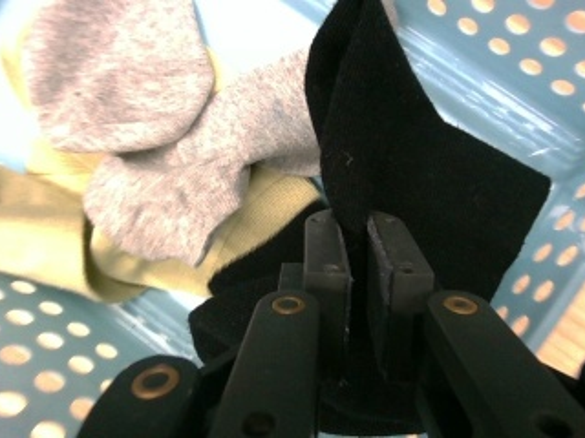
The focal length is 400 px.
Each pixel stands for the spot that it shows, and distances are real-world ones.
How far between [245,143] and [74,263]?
0.078 metres

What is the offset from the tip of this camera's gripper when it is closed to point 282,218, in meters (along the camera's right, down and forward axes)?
(-0.020, -0.007, 0.063)

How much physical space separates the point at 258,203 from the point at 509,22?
0.391 feet

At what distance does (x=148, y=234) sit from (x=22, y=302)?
6.1cm

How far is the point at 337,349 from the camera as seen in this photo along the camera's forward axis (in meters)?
0.080

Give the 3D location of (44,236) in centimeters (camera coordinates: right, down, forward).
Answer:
(-9.1, 0.6, 15.1)

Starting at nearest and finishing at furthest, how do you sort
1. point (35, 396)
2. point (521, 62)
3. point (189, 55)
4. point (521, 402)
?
point (521, 402), point (35, 396), point (521, 62), point (189, 55)

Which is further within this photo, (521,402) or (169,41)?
(169,41)

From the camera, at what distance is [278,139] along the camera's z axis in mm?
160

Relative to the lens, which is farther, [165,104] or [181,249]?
[165,104]

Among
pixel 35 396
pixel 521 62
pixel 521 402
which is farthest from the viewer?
pixel 521 62

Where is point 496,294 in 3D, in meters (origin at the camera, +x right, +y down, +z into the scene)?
(0.085, 0.032, 0.161)

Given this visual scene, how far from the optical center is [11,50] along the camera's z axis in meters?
0.180

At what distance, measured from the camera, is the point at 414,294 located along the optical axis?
0.076m

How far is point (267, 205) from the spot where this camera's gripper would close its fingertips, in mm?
69

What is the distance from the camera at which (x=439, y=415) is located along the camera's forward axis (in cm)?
6.6

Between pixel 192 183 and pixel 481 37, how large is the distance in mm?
128

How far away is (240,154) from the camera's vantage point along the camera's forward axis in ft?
0.509

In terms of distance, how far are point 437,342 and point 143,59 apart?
0.552 ft

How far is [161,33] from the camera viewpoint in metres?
0.180

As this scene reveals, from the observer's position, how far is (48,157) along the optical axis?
0.185m

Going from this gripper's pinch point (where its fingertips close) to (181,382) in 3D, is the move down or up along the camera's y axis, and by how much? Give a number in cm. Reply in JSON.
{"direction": "down", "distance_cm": 1.7}

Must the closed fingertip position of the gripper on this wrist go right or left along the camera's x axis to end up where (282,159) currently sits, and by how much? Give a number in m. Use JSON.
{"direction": "left", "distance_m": 0.019}

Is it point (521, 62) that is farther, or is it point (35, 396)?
point (521, 62)

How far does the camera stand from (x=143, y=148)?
0.532 feet

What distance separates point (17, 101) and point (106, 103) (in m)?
0.068

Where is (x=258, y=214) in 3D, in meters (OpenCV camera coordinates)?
(-0.014, -0.002, 0.175)
